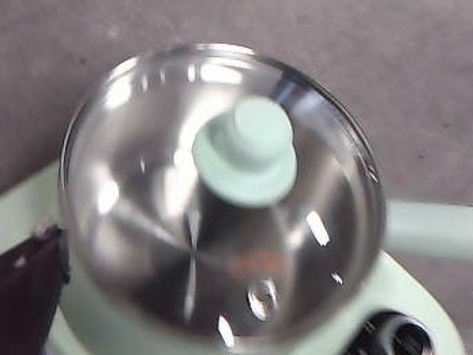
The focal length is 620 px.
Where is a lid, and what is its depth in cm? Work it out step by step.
Pixel: (222, 191)
Edge pixels: (72, 126), (372, 262)
Size in the image = √((372 − 72)² + (262 − 126)²) = 329 px
Actual size ≈ 15.4 cm
Depth = focal length × actual size / size in the image = 620 × 15.4 / 329 = 29.0 cm
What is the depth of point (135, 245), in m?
0.262
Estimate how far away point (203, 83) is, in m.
0.317
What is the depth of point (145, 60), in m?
0.314
